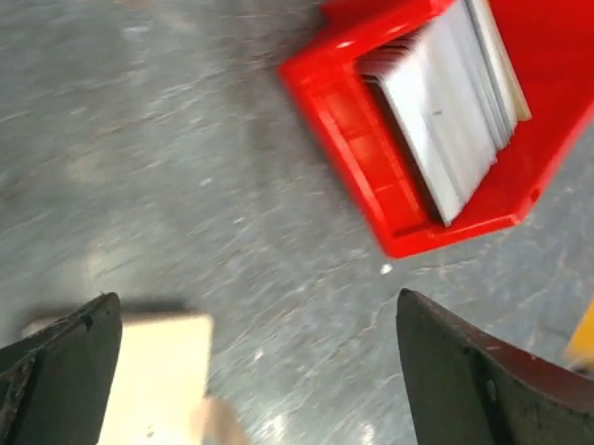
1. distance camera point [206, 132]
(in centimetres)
23.3 cm from the camera.
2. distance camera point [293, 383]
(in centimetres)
29.0 cm from the camera.
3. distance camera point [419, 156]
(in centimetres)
23.9 cm from the camera.
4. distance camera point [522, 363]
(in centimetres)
9.8 cm from the camera.
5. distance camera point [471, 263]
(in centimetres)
37.8 cm from the camera.
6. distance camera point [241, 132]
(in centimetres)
24.4 cm from the camera.
